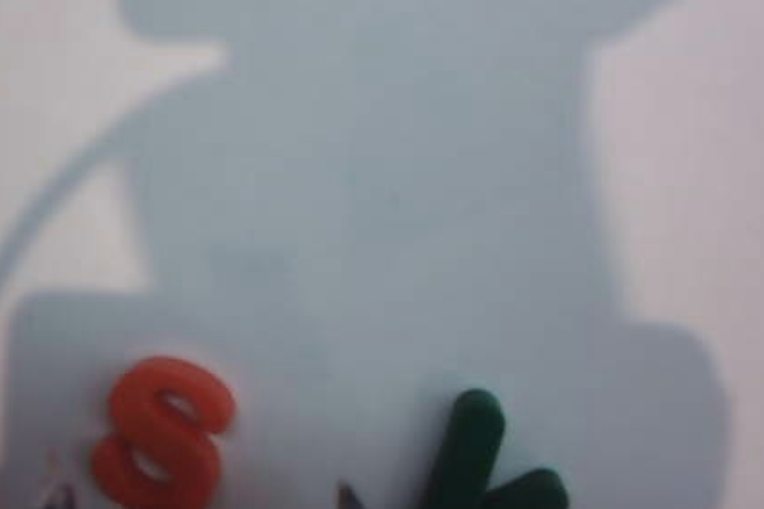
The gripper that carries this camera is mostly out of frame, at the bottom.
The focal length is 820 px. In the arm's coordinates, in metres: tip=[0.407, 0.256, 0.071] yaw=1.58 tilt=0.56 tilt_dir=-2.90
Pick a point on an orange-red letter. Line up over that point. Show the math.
Orange-red letter: pixel (154, 428)
Going straight down, the gripper lands at: (252, 425)
Gap right in the picture ≈ -0.014 m
Gap up in the picture ≈ 0.000 m
Picture right, in the arm's axes = (cos(yaw), sin(yaw)) = (cos(1.58), sin(1.58)) = (-0.009, 1.000)
Picture up, in the arm's axes = (-sin(yaw), cos(yaw)) = (-1.000, -0.009)
Move = gap right × picture right + gap up × picture up = -0.014 × (-0.009, 1.000) + 0.000 × (-1.000, -0.009) = (0.000, -0.014) m
Target = tip + move = (0.407, 0.256) + (0.000, -0.014) = (0.407, 0.242) m
Distance to move = √(0.000² + (-0.014)²) = 0.014 m
Lined up already (within 0.02 m)? 0.014 < 0.02, so yes
